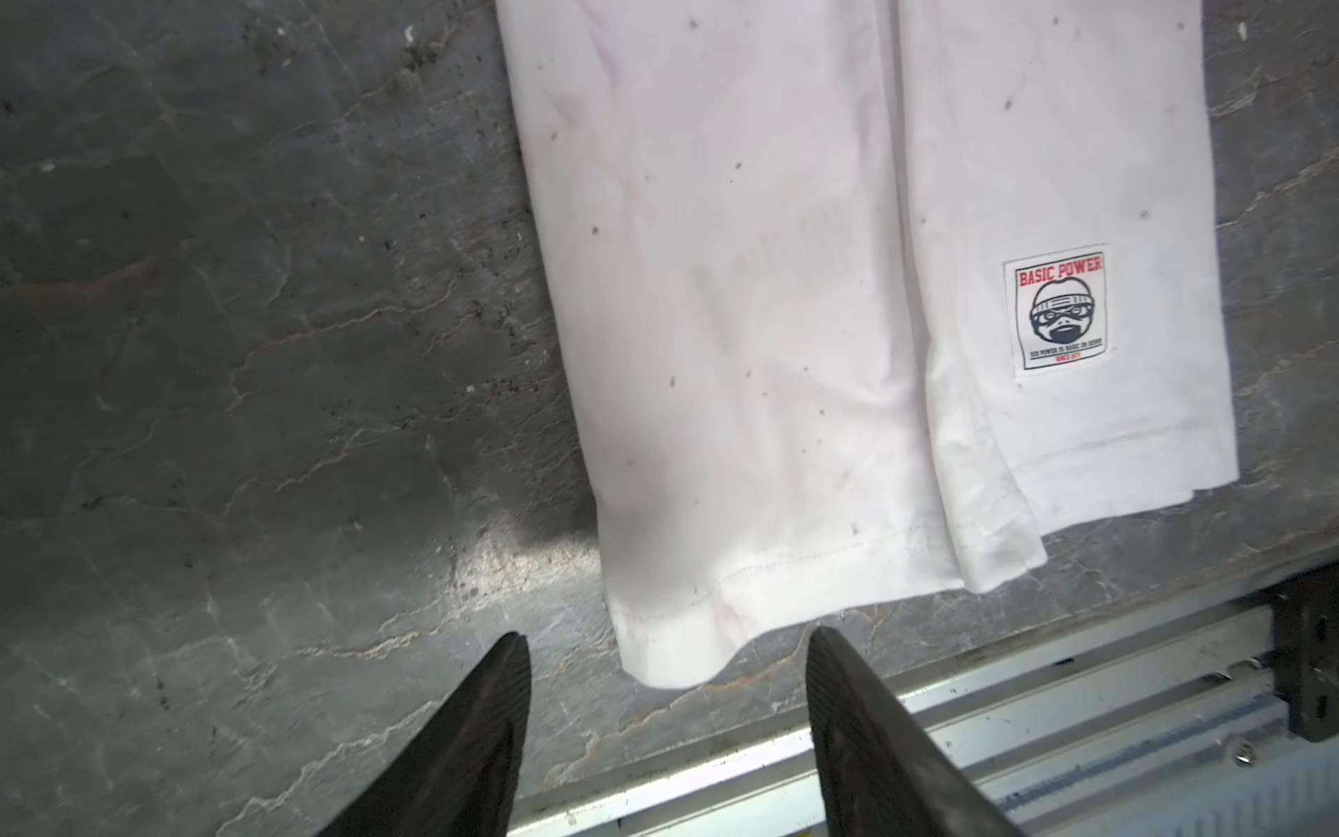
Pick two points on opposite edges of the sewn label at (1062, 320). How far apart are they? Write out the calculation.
Real size ~ 3.8 cm
Edge pixels: (1055, 253), (1067, 365)
Size in the image = sqrt((1067 - 1055)**2 + (365 - 253)**2) = 113 px
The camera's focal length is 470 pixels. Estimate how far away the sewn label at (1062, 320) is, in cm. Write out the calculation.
Distance from the camera = focal length * real size / size in the image = 470 * 3.8 / 113 = 15.8 cm
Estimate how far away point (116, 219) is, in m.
0.130
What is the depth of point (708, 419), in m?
0.154
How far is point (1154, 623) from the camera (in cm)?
19.9
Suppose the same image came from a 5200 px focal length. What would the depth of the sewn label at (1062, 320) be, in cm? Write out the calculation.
Distance from the camera = focal length * real size / size in the image = 5200 * 3.8 / 113 = 174.9 cm
